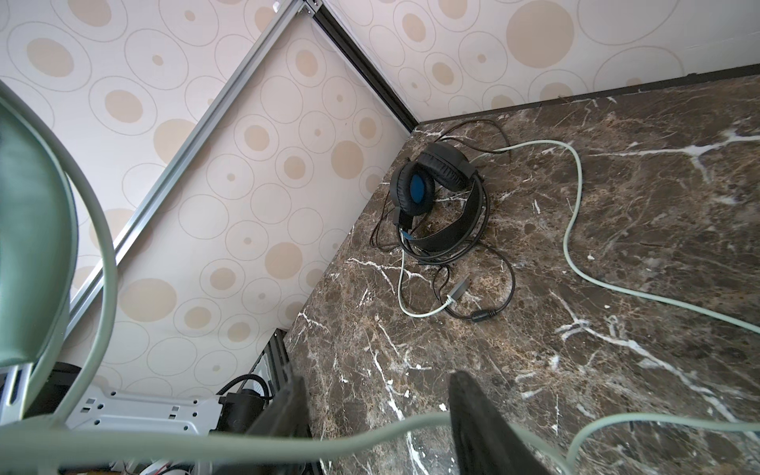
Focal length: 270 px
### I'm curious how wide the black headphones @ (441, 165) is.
Around 17.8 cm, I'd say.

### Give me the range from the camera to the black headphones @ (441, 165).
46.8 cm from the camera.

